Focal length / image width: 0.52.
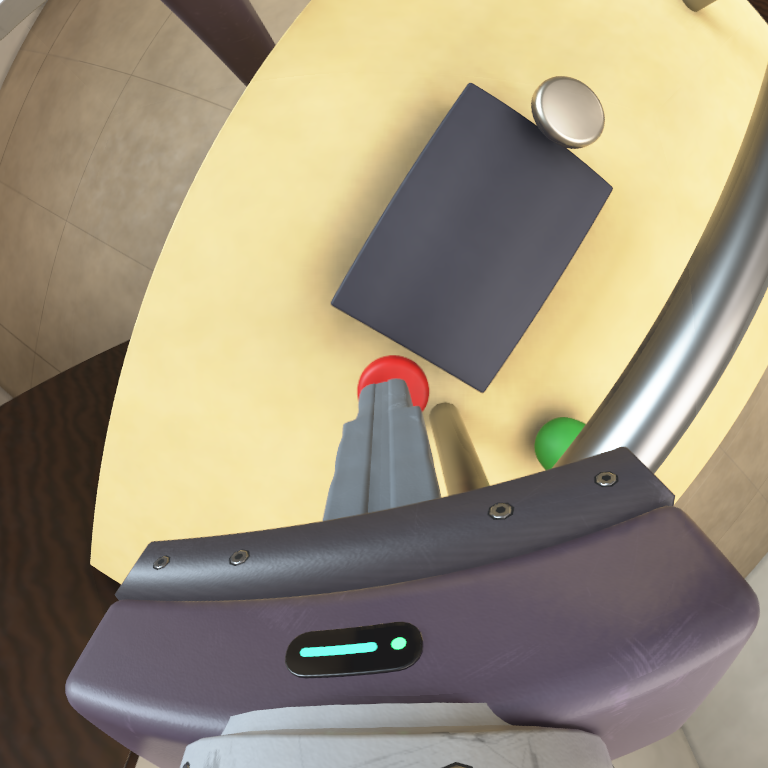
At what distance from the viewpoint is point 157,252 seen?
1.052 m

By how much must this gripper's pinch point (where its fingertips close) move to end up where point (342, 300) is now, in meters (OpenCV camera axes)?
(-0.026, -0.058, 0.039)

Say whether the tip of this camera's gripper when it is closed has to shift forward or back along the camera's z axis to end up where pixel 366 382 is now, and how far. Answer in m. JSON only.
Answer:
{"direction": "forward", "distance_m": 0.027}

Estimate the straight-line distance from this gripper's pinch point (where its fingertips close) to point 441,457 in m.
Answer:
0.072

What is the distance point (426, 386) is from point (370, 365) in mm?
32

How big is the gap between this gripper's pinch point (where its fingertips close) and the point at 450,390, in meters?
0.121

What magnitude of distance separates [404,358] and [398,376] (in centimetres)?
1.1

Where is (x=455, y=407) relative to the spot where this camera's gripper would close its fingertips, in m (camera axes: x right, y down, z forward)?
(0.052, 0.008, 0.113)

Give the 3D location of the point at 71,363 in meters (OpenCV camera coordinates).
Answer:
(-1.173, -0.077, 1.171)

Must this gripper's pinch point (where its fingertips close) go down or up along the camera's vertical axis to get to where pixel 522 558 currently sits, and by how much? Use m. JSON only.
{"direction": "down", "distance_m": 0.016}

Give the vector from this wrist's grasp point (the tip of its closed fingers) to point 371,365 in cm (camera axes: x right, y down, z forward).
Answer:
(-0.9, -2.0, 2.7)

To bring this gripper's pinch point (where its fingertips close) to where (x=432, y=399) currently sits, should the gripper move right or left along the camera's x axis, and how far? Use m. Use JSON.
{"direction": "right", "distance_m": 0.035}

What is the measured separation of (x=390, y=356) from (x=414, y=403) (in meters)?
0.029

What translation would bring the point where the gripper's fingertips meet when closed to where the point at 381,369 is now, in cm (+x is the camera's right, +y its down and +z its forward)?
(-0.3, -1.8, 2.4)

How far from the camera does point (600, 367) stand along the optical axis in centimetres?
29.0

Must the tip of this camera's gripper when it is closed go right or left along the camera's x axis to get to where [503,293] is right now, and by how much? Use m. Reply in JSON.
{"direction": "right", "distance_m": 0.068}

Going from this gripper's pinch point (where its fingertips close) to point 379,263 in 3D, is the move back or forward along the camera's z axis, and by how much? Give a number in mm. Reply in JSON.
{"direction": "forward", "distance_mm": 32}

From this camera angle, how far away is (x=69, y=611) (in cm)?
33.3

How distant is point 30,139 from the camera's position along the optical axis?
86.6cm

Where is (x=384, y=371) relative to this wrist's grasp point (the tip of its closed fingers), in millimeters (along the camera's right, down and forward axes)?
(-2, -16, 25)
